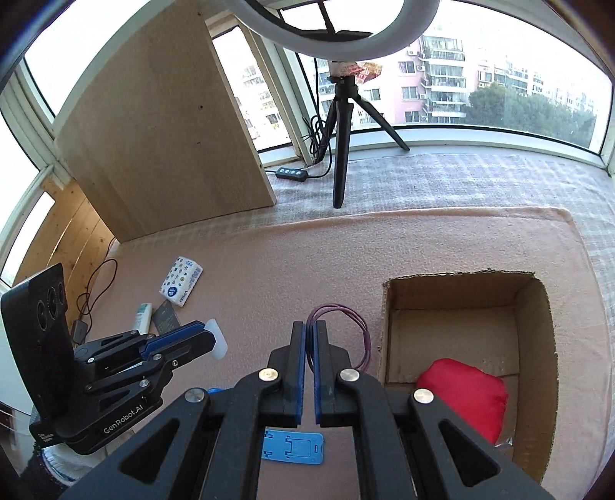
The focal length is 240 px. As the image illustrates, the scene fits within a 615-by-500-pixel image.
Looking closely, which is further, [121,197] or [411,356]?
[121,197]

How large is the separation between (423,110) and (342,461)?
0.67 metres

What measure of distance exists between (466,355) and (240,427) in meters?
0.22

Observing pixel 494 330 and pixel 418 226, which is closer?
pixel 494 330

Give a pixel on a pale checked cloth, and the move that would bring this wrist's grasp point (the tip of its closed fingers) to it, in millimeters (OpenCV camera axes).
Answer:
[461,181], offset (243, -174, 177)

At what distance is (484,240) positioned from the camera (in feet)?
0.80

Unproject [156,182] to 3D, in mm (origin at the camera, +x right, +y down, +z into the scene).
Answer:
(-297, -163, 372)

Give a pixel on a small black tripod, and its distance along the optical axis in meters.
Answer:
(342, 127), 0.280 meters

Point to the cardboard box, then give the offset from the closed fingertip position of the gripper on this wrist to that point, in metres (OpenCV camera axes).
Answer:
(392,346), offset (0.081, 0.042, 0.086)

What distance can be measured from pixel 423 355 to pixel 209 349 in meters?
0.19

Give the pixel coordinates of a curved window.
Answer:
(499, 77)

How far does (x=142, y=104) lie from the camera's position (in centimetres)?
24.8

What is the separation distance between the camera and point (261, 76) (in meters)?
0.31

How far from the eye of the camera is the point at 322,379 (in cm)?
7.7

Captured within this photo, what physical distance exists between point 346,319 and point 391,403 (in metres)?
0.19

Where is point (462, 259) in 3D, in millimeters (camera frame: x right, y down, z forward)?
(185, -9, 243)

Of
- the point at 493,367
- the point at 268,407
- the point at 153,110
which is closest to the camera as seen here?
the point at 268,407

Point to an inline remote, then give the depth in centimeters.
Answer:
[292, 174], 40.8 centimeters

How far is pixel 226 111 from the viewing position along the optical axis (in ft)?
0.88

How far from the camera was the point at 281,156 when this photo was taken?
1.460 feet

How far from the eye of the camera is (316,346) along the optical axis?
9.6 cm

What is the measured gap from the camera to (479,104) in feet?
1.21
